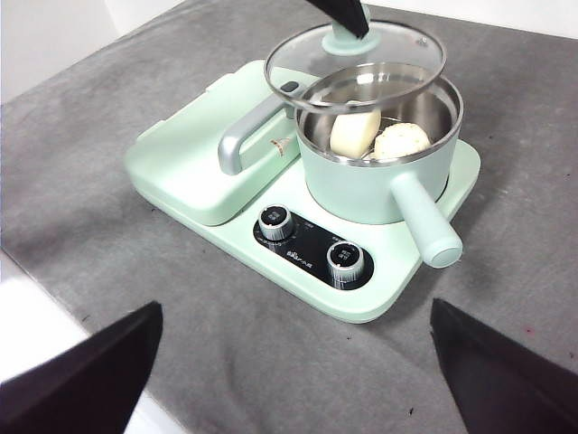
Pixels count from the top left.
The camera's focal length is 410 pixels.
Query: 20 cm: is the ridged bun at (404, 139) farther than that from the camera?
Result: Yep
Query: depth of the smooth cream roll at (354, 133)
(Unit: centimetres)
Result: Roughly 40.2 cm
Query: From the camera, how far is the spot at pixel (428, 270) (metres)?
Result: Roughly 0.425 m
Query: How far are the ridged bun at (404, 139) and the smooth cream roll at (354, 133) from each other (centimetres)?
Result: Roughly 4.9 cm
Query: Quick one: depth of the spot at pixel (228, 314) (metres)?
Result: Roughly 0.423 m
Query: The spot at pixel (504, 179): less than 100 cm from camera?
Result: Yep
